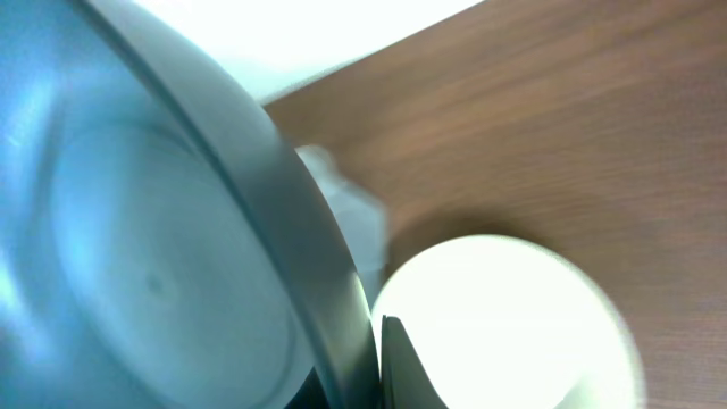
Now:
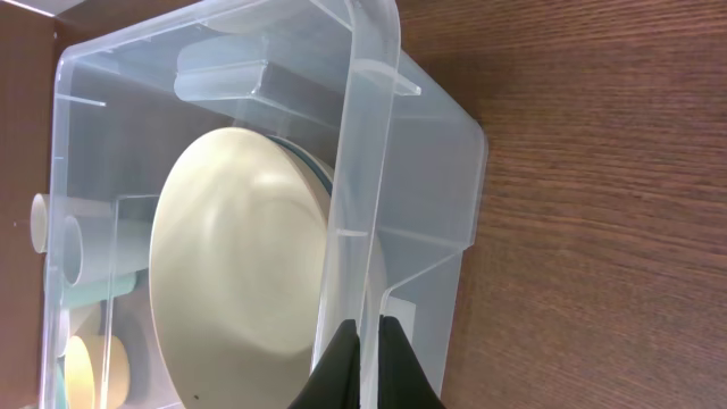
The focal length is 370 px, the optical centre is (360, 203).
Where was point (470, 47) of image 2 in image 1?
[347, 168]
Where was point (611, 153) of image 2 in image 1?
[412, 198]
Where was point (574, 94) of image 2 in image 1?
[392, 178]
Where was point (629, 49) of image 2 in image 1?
[406, 157]
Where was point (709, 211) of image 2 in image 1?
[449, 210]
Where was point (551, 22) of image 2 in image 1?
[376, 152]
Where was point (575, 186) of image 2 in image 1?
[404, 216]
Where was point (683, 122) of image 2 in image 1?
[431, 179]
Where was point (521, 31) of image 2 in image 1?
[366, 157]
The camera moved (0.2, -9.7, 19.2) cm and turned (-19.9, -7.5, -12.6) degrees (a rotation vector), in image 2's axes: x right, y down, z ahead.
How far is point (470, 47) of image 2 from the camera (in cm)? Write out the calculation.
Match in image 1: (347, 168)
Lens distortion: small
With the camera's turn undone = (347, 168) rotated by (19.9, 7.5, 12.6) degrees = (421, 32)
Shift in x = 421 - 470 = -49 px
Pixels from centre = 421 - 360 = 61 px
Depth = (focal length * move right - pixels from centre * move ahead) / shift = (370 * 0.2 - 61 * 19.2) / (-49) = (74 - 1171.2) / (-49) = -1097.2 / (-49) = 22.4 cm
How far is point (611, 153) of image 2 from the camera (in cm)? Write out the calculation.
Match in image 1: (412, 198)
Lens distortion: small
With the camera's turn undone = (412, 198) rotated by (19.9, 7.5, 12.6) degrees = (483, 81)
Shift in x = 483 - 611 = -128 px
Pixels from centre = 483 - 360 = 123 px
Depth = (focal length * move right - pixels from centre * move ahead) / shift = (370 * 0.2 - 123 * 19.2) / (-128) = (74 - 2361.6) / (-128) = -2287.6 / (-128) = 17.9 cm
